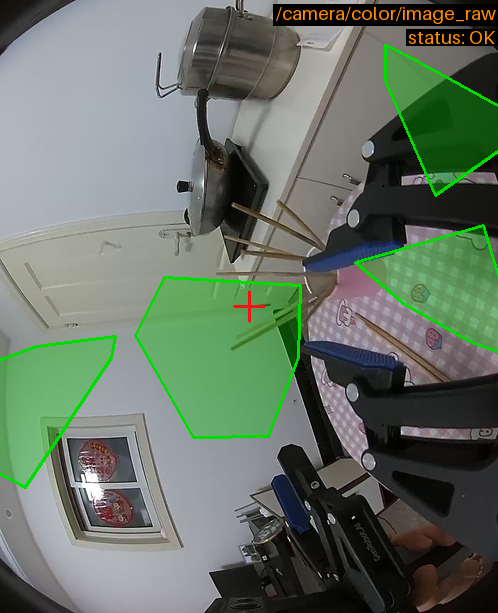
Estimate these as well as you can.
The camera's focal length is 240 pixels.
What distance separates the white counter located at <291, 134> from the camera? 38.8 cm
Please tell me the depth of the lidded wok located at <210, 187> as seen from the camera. 53.4 cm
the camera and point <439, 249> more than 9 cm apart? yes
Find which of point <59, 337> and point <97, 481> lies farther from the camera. point <59, 337>
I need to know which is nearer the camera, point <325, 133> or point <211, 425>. point <325, 133>
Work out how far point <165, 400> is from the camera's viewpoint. 146.2 cm
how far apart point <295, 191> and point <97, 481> 198.2 cm
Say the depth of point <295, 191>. 46.8 cm
